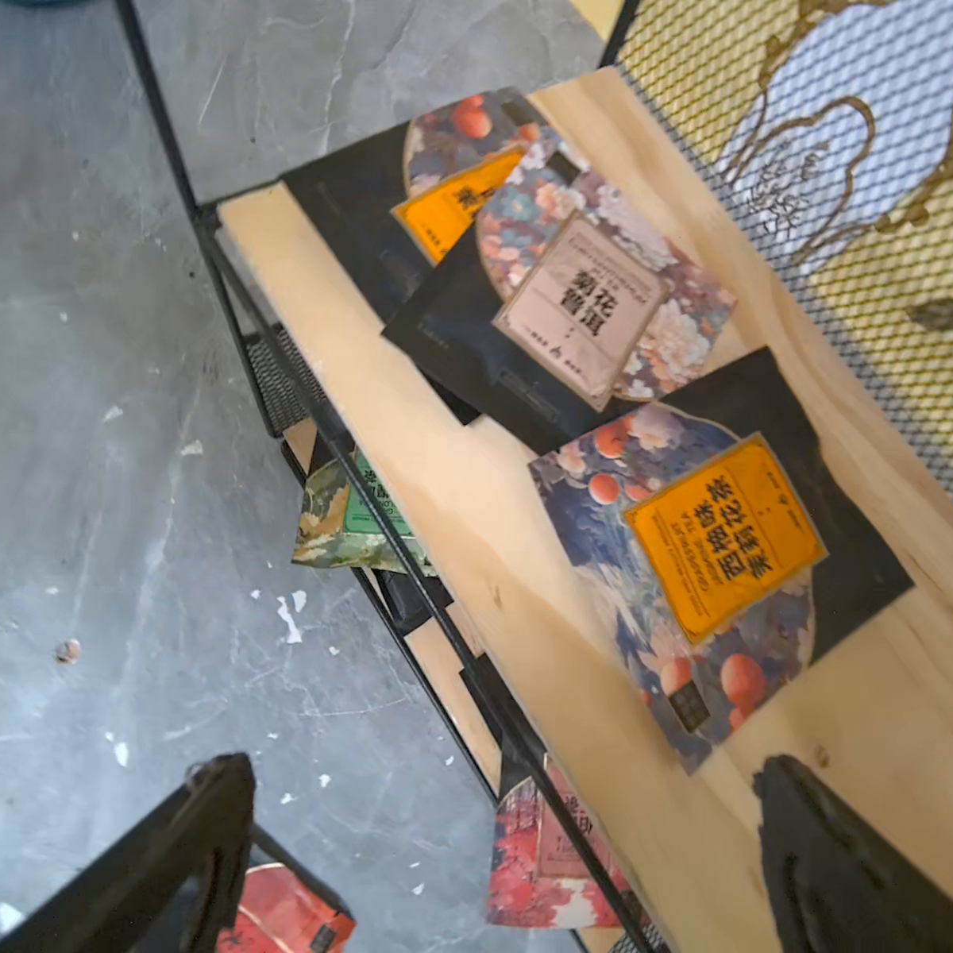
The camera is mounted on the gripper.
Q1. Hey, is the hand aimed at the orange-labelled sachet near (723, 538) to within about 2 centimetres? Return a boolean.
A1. False

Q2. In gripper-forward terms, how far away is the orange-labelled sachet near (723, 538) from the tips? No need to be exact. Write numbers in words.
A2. Six centimetres

